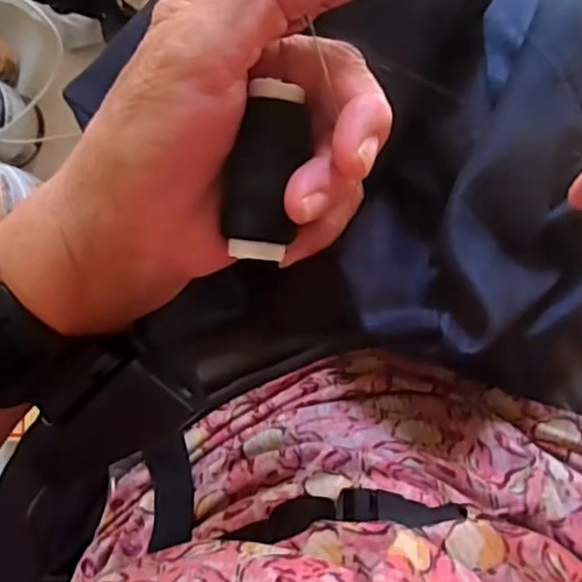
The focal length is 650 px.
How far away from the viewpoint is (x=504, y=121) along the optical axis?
28.4 cm

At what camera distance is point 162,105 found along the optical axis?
0.18 metres

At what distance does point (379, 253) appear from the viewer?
32.5 centimetres

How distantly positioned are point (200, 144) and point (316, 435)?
18.4 cm

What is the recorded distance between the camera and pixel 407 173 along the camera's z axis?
32.4cm

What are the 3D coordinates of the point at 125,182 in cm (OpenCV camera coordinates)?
(-4.9, -3.2, 18.9)

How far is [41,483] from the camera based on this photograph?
62.9cm

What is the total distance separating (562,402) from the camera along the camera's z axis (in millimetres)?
336

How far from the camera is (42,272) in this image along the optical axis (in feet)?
0.66

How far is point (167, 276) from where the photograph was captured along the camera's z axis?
0.22 m

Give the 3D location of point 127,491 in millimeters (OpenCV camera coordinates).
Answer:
(-95, 115, 366)

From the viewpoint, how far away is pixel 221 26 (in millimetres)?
176

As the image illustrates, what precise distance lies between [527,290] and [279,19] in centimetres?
17.6

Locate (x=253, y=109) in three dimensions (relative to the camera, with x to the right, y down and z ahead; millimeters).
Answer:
(-12, -56, 199)
